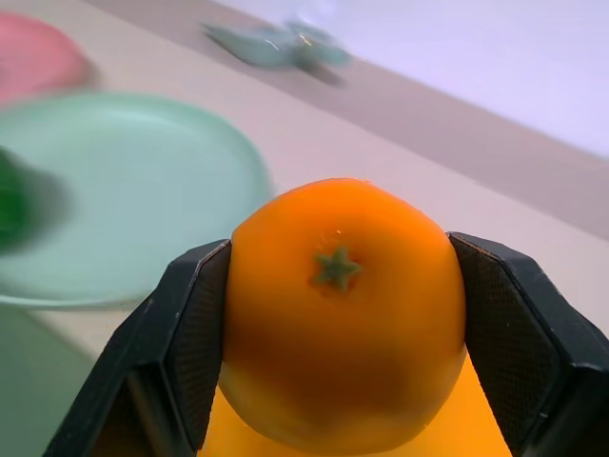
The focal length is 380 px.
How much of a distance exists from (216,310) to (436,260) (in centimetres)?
5.0

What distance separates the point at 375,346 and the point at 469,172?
352 millimetres

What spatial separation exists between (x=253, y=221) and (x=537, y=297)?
0.063 m

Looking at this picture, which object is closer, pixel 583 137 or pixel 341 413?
pixel 341 413

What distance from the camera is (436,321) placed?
80 millimetres

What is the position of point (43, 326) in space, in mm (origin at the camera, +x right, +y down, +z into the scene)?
(-122, 47, 177)

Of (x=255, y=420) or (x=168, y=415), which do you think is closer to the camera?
(x=168, y=415)

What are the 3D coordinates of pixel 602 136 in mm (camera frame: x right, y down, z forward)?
(363, -109, 443)

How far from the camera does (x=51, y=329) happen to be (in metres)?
0.176

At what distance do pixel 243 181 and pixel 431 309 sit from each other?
0.681 ft

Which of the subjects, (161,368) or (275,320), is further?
(275,320)

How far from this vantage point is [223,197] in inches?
10.08

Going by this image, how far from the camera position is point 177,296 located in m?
0.069

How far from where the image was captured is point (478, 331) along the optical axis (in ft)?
0.265

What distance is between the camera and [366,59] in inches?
19.41

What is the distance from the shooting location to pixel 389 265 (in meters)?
0.081

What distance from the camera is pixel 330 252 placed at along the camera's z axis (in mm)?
82

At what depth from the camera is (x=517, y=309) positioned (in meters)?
0.067

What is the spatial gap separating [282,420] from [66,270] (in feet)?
0.551

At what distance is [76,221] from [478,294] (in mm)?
223

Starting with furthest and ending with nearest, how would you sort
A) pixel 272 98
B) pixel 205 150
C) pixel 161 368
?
1. pixel 272 98
2. pixel 205 150
3. pixel 161 368

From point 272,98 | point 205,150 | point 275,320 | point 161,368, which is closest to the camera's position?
point 161,368

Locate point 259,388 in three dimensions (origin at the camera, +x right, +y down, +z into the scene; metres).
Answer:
(-0.009, 0.035, 0.080)
